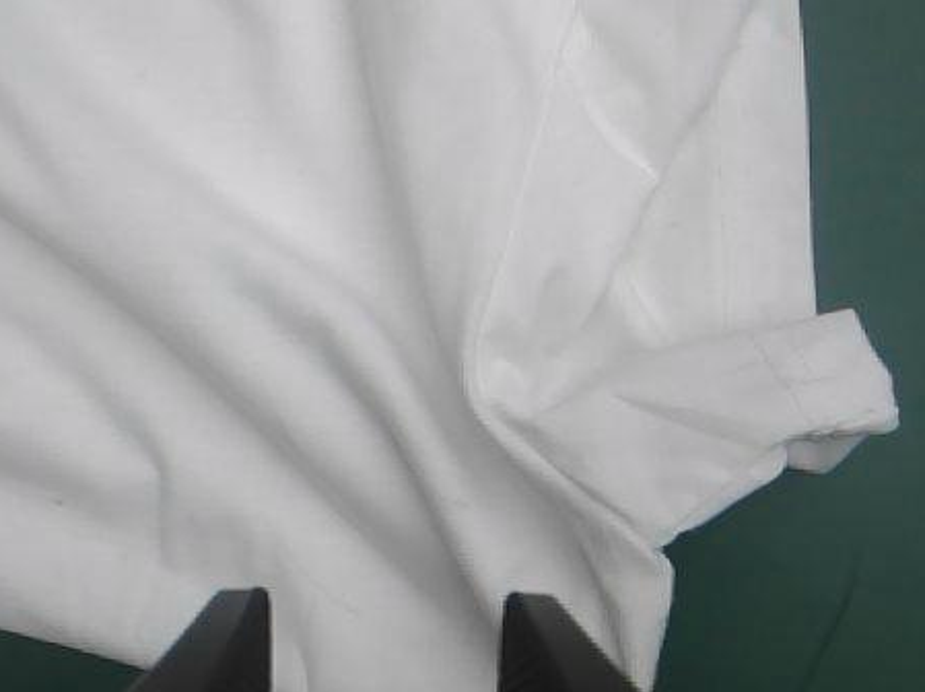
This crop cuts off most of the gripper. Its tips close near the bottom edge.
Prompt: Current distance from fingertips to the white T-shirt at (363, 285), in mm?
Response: Around 164 mm to the white T-shirt at (363, 285).

